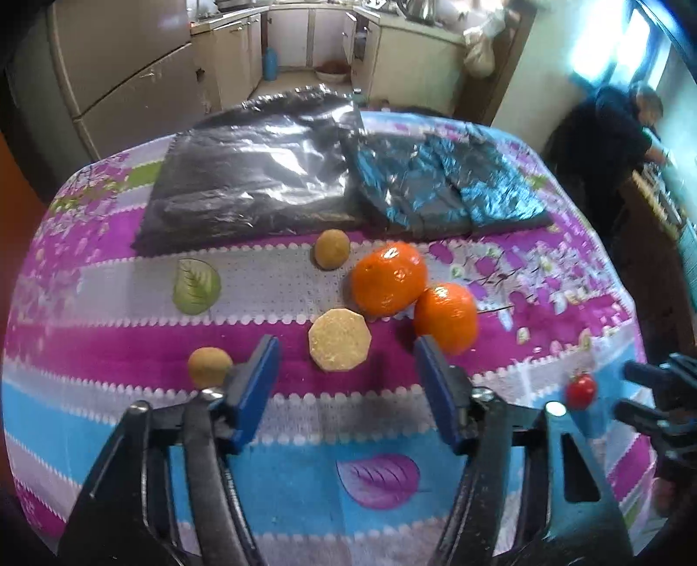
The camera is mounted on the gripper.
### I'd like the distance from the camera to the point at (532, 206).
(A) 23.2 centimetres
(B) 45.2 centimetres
A

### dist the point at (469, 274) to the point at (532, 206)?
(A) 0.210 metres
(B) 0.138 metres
B

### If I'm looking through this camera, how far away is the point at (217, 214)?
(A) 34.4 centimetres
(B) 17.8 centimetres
B

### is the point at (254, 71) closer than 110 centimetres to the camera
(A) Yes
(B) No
B

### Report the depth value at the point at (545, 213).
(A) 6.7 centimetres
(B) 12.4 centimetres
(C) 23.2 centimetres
C

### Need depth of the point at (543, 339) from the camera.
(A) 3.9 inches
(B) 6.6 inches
B

